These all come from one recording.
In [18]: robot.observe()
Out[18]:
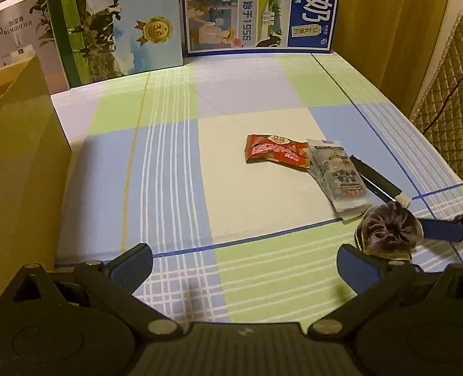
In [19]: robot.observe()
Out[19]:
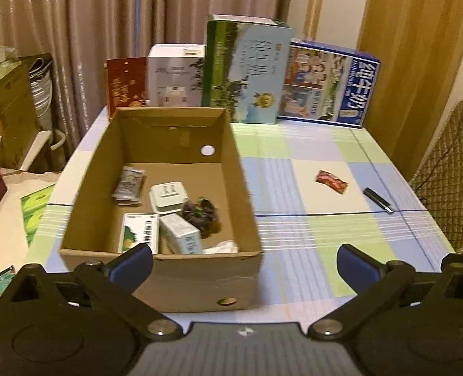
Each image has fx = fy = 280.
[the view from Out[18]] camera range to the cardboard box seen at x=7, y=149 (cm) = 15
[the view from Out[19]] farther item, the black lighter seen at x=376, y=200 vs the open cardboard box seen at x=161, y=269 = black lighter
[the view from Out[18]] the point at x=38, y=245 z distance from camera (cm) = 18
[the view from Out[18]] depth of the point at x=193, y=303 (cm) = 19
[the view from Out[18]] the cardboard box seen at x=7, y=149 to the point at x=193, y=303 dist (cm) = 18
